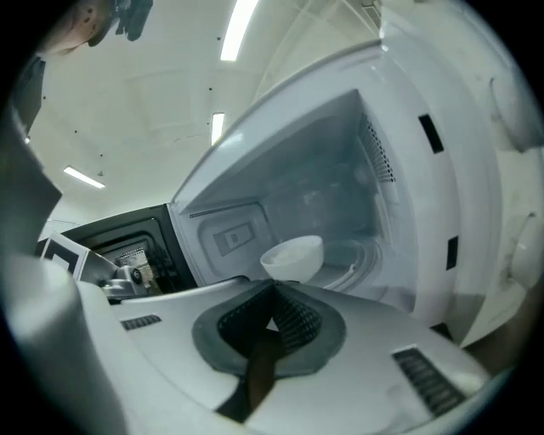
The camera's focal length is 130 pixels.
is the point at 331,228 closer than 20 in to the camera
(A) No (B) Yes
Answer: (B) Yes
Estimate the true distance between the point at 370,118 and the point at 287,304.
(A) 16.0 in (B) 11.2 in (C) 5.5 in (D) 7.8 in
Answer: (C) 5.5 in
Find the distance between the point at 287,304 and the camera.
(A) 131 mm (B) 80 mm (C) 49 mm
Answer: (B) 80 mm
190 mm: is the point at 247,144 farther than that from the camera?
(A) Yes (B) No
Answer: (B) No
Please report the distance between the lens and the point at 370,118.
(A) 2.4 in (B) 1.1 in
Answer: (A) 2.4 in
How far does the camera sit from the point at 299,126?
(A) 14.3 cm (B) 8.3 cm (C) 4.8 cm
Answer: (B) 8.3 cm
